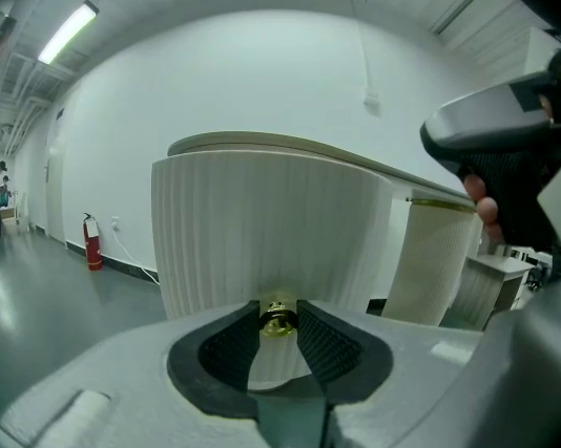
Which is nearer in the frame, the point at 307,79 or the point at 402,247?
the point at 402,247

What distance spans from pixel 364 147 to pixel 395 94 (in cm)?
48.4

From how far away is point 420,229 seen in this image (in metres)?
0.503

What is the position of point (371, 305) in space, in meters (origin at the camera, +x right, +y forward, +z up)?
(0.640, 0.950, -0.580)

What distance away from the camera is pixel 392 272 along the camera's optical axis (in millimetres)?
906

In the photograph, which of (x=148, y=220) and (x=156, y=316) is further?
(x=148, y=220)

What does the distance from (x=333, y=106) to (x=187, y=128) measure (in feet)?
2.890

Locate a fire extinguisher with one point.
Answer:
(91,240)

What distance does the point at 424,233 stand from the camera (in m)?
0.481

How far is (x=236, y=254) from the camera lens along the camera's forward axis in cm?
10.2

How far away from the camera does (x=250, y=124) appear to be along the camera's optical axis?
79.7 cm

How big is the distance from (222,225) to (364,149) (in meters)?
0.953

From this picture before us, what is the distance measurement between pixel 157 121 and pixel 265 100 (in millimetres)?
754

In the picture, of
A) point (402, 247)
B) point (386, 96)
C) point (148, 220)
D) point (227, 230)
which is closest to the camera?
point (227, 230)

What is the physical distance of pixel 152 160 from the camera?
85.1 centimetres

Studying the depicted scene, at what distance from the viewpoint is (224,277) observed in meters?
0.105

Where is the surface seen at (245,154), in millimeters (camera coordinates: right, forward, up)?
(-22, 91, 42)

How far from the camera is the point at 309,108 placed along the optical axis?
0.765 meters
